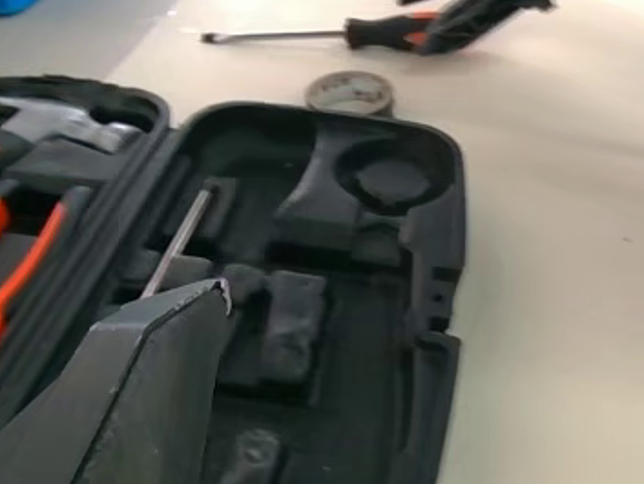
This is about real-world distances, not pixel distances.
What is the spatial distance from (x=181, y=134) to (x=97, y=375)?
298 millimetres

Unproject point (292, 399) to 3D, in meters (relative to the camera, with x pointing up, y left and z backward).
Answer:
(-0.057, 0.010, -0.262)

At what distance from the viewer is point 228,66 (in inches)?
18.74

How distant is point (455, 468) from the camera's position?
0.818 ft

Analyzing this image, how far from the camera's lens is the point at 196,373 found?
9.1cm

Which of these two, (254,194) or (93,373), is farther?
(254,194)

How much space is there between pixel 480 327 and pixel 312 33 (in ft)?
0.922

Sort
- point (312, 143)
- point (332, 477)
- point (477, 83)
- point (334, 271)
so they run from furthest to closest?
point (477, 83), point (312, 143), point (334, 271), point (332, 477)

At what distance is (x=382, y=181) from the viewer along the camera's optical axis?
1.138 ft

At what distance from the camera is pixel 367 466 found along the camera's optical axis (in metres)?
0.240

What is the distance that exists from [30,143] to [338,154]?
0.487 feet

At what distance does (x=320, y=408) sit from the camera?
0.261 metres

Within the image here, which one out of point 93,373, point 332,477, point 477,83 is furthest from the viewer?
point 477,83

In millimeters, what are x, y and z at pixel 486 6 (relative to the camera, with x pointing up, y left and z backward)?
(148, -103, -446)

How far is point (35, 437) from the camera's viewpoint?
6.6 centimetres

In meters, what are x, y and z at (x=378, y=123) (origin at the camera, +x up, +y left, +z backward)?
(0.060, -0.030, -0.369)

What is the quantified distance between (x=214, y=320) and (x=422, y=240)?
21.0 centimetres

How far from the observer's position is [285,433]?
25.3 cm

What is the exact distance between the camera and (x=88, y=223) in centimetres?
31.1

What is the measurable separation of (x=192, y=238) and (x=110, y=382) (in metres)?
0.248

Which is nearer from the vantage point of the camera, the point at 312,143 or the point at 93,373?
the point at 93,373

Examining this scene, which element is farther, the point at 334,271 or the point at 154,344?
the point at 334,271

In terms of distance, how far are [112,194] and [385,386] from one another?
149mm
